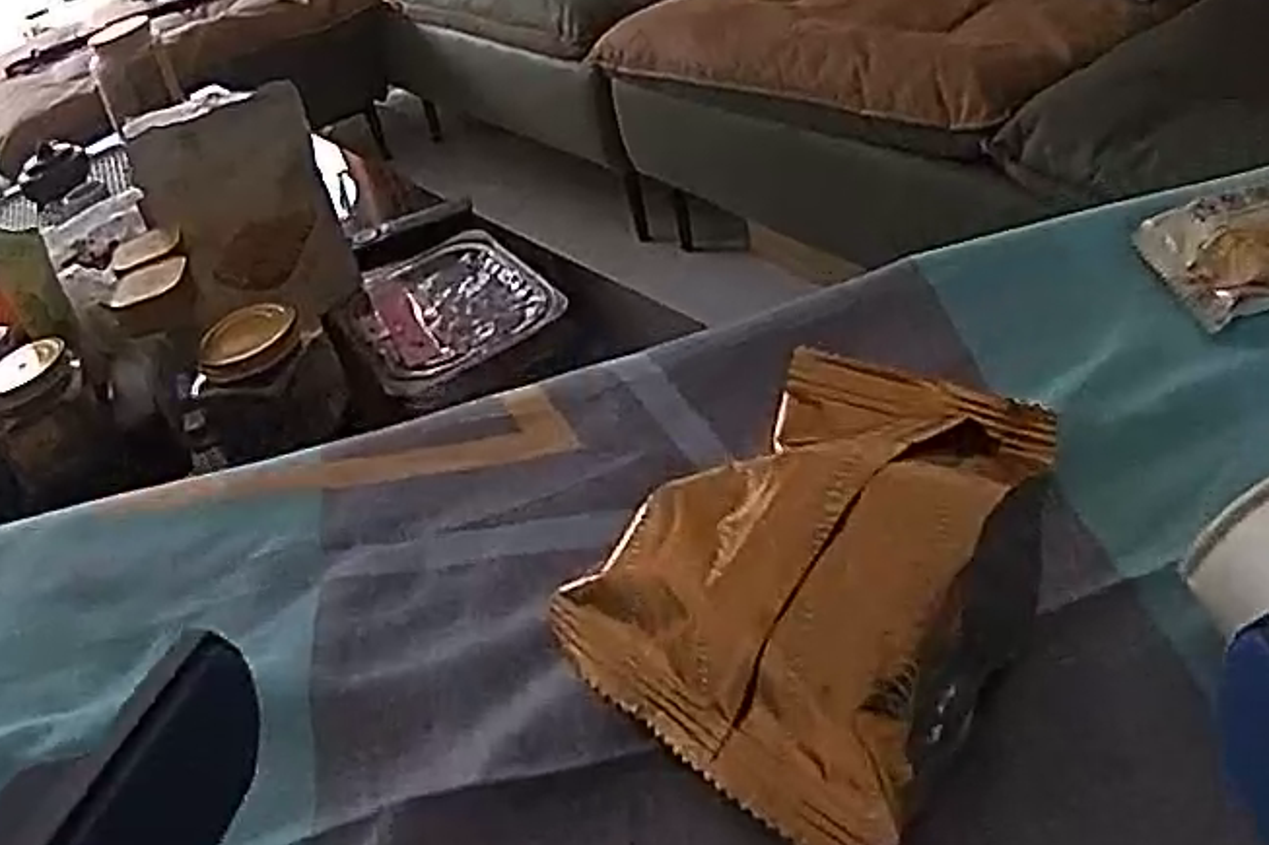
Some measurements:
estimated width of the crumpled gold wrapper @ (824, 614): 6.6 cm
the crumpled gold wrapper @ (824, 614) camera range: 19.6 cm
